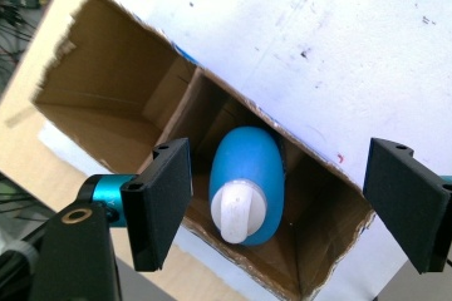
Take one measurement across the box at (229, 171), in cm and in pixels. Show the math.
Real size ≈ 25.1 cm
Endpoints: (61, 43), (341, 256)
Size in pixels = √((341 - 61)² + (256 - 43)²) = 352 px
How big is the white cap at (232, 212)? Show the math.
Real size ≈ 3.2 cm
Endpoints: (216, 225), (262, 191)
Size in pixels = √((262 - 216)² + (225 - 191)²) = 57 px
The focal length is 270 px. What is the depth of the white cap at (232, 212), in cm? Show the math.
Depth = focal length · real size / size in pixels = 270 · 3.2 / 57 = 15.2 cm
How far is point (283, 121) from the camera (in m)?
0.343
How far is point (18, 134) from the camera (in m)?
0.404
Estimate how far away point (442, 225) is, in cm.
6.9
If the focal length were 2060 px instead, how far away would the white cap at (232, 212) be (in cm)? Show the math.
Depth = focal length · real size / size in pixels = 2060 · 3.2 / 57 = 115.6 cm
